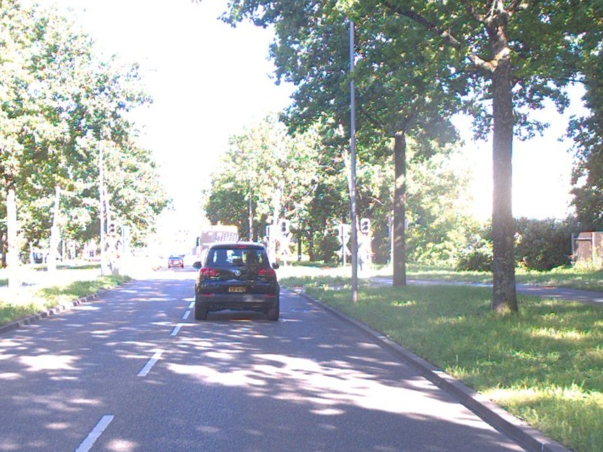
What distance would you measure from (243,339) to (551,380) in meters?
8.05

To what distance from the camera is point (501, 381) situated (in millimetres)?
11319

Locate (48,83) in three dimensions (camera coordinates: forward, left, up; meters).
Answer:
(35.13, 8.45, 4.54)

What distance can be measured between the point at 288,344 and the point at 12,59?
1922 cm

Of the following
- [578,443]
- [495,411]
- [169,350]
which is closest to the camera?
[578,443]

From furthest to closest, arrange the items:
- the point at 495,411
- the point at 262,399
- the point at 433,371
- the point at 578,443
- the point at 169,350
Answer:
the point at 169,350
the point at 433,371
the point at 262,399
the point at 495,411
the point at 578,443

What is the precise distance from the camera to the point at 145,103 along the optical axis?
3681 cm

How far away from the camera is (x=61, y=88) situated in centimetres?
3488

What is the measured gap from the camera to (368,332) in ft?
63.7

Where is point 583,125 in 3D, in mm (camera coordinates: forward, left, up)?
(31432, -8311, 2809)

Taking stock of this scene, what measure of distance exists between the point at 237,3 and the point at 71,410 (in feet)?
30.6

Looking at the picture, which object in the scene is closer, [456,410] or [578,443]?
[578,443]

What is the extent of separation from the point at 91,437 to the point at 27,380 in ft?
14.9

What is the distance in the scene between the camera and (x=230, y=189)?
2948 inches

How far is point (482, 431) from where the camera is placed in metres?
9.07

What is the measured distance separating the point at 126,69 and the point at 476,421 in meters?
28.5

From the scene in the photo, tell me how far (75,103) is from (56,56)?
159cm

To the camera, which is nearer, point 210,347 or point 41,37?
point 210,347

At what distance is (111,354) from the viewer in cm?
1553

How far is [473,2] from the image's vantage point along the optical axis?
2004 centimetres

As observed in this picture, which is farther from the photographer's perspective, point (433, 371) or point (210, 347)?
point (210, 347)

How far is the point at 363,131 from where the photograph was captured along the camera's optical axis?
3115 centimetres

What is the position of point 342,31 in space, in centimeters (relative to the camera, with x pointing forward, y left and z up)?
(2822, -109, 494)
